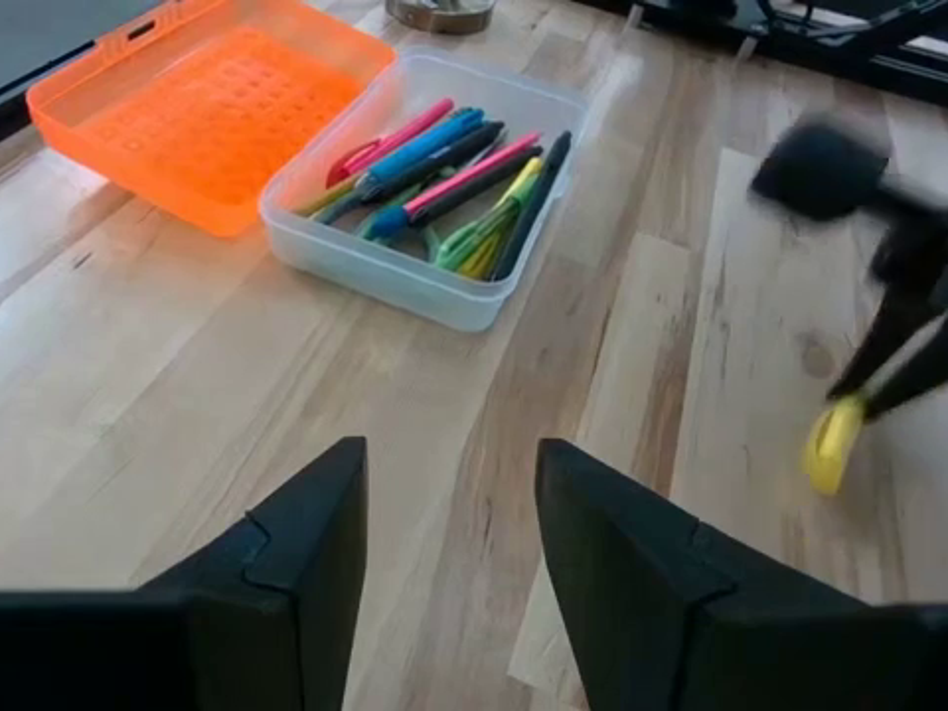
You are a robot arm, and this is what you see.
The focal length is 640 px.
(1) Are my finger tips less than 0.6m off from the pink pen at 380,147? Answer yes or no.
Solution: yes
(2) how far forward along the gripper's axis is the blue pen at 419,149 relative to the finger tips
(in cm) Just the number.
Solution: 31.0
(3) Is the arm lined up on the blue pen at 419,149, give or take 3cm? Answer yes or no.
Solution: no
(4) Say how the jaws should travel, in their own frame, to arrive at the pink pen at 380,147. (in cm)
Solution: left by 2.6, then up by 4.5, then forward by 31.6
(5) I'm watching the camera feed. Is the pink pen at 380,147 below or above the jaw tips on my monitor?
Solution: above
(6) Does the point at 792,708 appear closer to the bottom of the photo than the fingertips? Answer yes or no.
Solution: yes
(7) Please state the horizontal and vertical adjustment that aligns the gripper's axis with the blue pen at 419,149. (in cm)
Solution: left by 0.2, then up by 4.4
